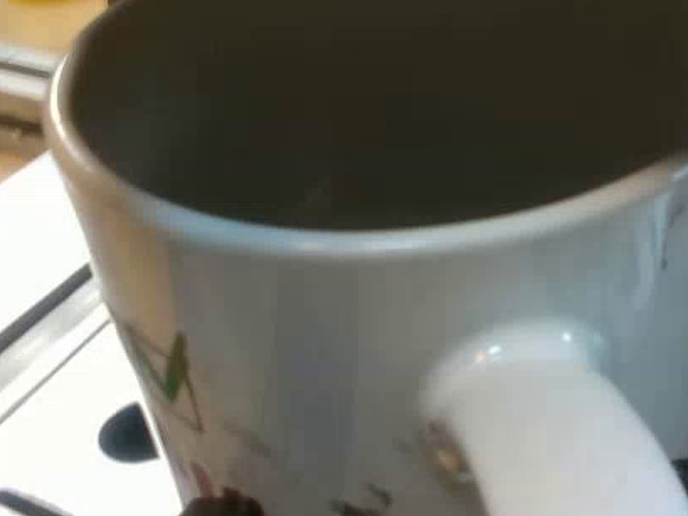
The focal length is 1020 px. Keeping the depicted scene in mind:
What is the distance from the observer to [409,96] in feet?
0.580

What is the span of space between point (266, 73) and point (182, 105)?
16 millimetres

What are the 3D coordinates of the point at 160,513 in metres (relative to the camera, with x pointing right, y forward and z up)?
(-0.035, 0.201, -0.050)

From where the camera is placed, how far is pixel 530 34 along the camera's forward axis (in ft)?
0.541

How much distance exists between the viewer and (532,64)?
0.167 metres

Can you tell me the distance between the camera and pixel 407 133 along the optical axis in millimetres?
179

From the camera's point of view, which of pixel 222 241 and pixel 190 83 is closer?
pixel 222 241

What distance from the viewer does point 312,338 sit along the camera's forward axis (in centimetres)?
10.2

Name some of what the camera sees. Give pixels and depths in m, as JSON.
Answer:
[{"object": "drip tray", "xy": [9, 461], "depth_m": 0.217}, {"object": "mug", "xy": [379, 293], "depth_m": 0.097}]

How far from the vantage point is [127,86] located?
0.154 m

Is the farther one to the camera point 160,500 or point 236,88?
point 160,500

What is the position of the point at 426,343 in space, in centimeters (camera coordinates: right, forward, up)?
(0.8, 9.9, -0.8)

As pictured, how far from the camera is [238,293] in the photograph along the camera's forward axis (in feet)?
0.336

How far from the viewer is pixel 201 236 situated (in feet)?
0.334

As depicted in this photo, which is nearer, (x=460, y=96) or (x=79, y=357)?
(x=460, y=96)

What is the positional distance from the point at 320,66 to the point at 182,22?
24mm

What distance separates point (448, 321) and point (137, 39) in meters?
0.080
